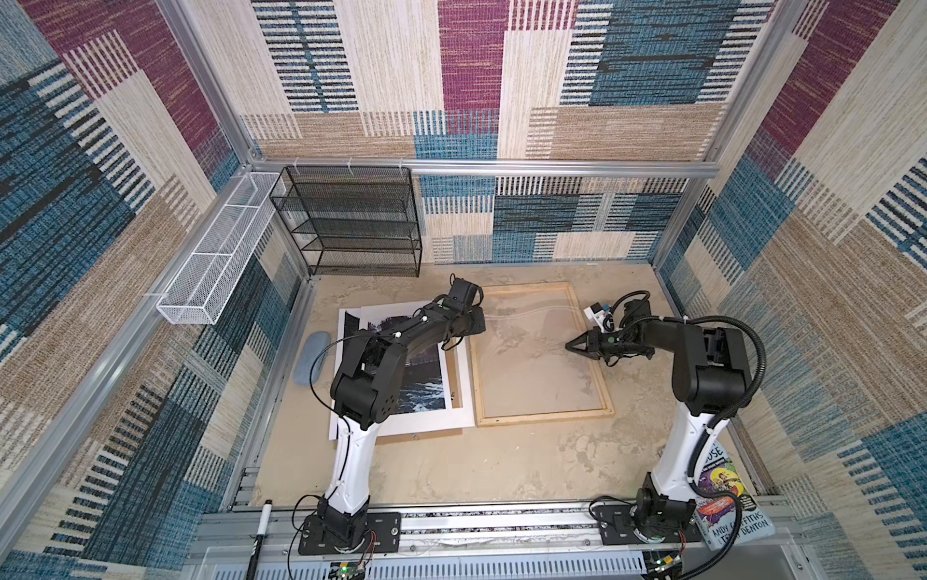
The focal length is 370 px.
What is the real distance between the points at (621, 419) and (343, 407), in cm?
67.1
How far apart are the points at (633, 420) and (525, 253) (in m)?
0.615
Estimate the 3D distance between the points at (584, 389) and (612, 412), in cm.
8.8
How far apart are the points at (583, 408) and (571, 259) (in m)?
0.549
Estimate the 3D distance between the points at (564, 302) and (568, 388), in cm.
28.7
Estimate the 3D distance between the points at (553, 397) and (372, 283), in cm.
66.3
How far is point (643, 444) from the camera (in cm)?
86.1
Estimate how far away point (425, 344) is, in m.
0.697
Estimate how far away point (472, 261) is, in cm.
126.8
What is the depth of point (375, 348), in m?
0.604
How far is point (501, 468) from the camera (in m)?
0.834
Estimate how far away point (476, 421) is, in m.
0.884
